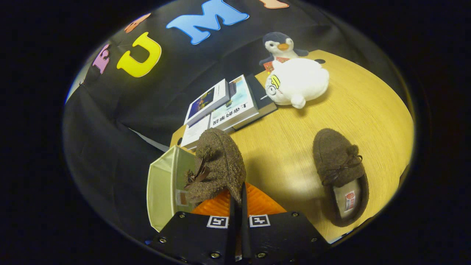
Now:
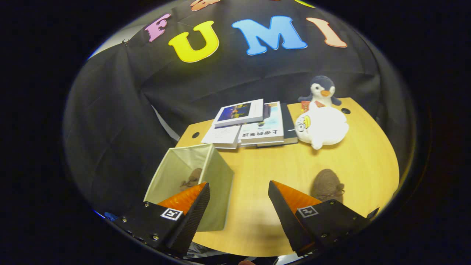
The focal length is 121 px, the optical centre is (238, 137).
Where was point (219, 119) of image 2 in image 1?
[189, 116]
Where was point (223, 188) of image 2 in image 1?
hidden
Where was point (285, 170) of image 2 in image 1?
[275, 146]
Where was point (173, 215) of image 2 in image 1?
on the gripper
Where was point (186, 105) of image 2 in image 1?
[161, 116]
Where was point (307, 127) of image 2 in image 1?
[278, 86]
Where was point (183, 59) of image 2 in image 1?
[136, 75]
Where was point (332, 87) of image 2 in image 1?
[288, 38]
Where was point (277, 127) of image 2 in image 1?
[245, 100]
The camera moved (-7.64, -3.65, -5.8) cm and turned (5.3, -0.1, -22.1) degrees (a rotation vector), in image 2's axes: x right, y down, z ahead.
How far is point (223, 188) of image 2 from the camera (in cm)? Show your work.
Same point in image 1: hidden, so can't triangulate
Depth by eye ~ 32.0 cm
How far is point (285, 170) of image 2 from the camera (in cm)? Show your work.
Same point in image 1: (275, 146)
Lens distortion: too large to triangulate
Depth by eye ~ 35.1 cm
